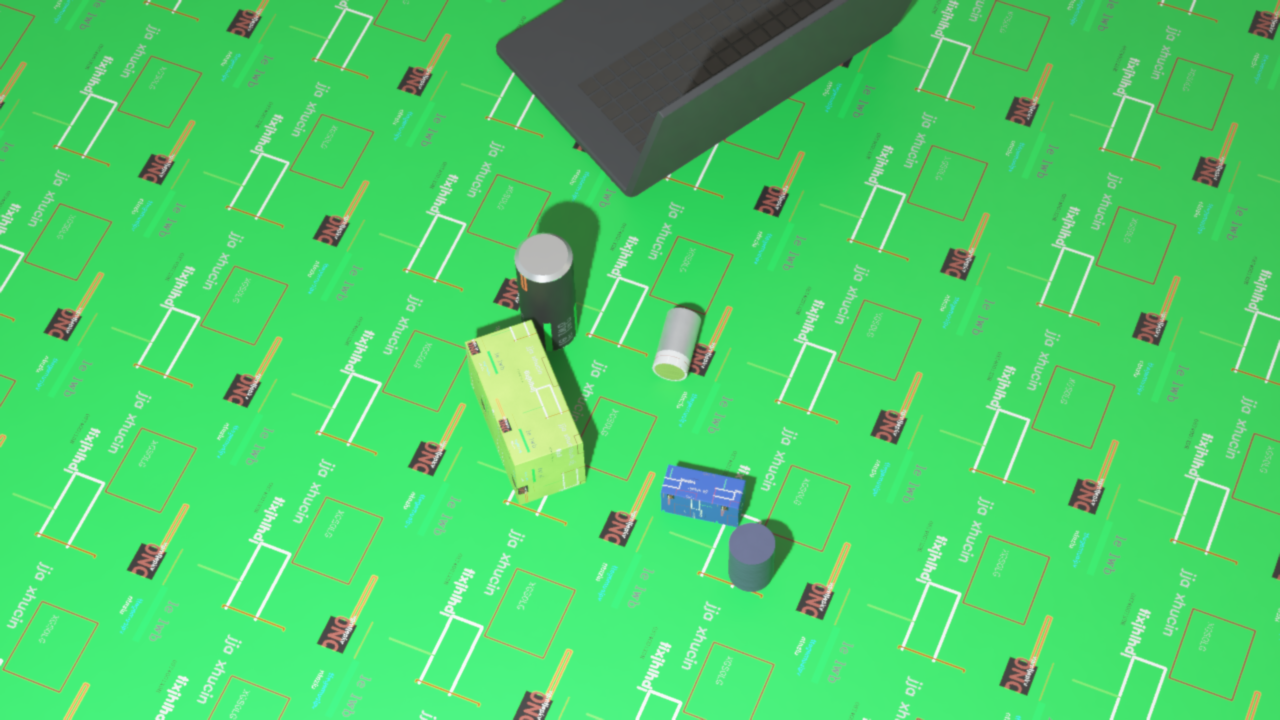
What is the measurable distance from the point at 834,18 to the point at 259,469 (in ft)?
2.24

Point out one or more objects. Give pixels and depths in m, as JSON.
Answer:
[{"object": "laptop", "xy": [670, 54], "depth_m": 2.764}, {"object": "battery", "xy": [676, 344], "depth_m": 2.573}]

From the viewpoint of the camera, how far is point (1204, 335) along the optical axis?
260.5 centimetres

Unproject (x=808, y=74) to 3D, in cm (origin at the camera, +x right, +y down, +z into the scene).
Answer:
(16.6, -28.2, 271.6)

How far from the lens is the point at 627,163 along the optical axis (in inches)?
106.31

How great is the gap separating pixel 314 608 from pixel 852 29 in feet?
2.50

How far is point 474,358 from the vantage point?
99.03 inches

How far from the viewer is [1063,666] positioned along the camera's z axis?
2.44 metres

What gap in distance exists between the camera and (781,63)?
8.527 feet

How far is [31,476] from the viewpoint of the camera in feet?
8.38

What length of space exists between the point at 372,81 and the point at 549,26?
187mm

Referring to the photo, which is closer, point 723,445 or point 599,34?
point 723,445

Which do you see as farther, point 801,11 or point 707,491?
point 801,11

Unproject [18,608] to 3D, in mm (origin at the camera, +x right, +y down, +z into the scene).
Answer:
(-562, 225, 2486)

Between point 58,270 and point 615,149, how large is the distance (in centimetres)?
55.5

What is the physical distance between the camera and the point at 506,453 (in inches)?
98.14

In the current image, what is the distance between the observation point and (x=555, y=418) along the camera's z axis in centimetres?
248.3
